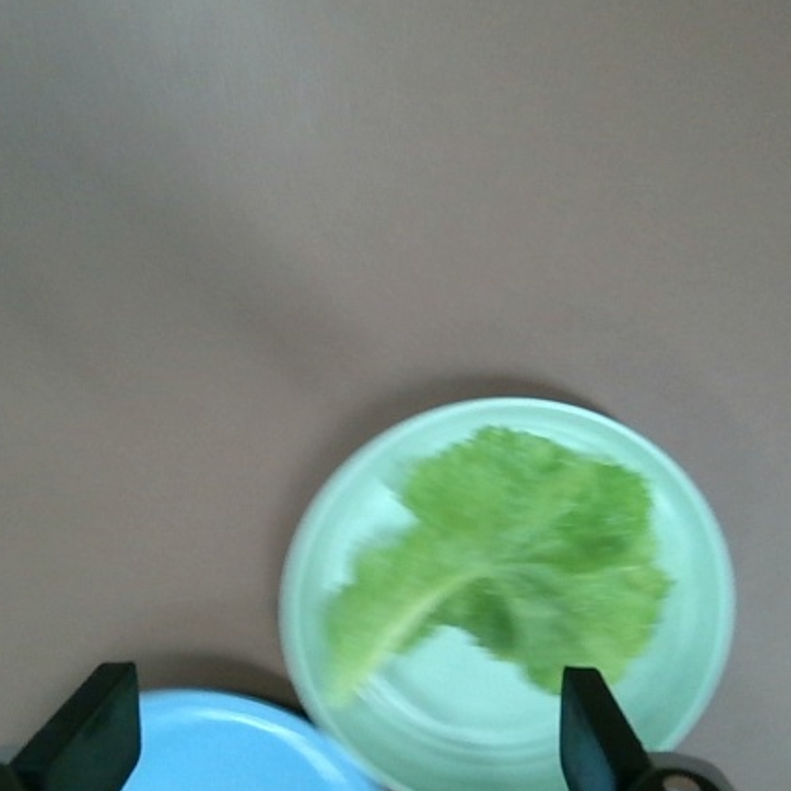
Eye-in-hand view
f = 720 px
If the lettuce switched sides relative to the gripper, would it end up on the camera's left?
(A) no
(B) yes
B
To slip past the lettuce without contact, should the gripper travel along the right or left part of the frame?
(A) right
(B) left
B
